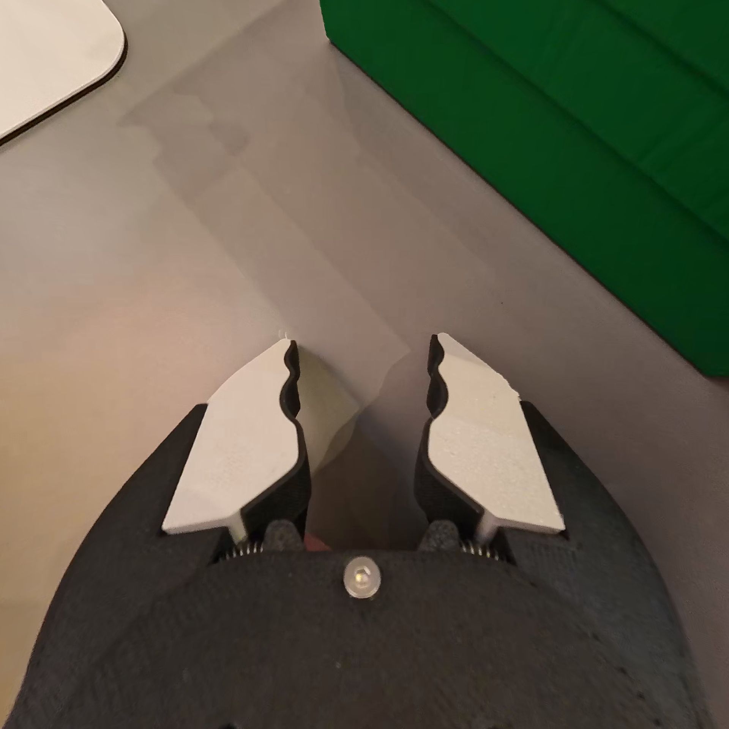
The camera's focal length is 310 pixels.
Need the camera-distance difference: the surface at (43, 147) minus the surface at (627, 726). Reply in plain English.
With the surface at (627, 726) set to zero depth, the surface at (43, 147) sits at 0.132m.
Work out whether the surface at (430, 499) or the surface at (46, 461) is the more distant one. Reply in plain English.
Looking at the surface at (430, 499) and the surface at (46, 461), the one further back is the surface at (46, 461).
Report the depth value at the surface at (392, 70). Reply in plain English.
The distance from the camera to the surface at (392, 70) is 0.154m.
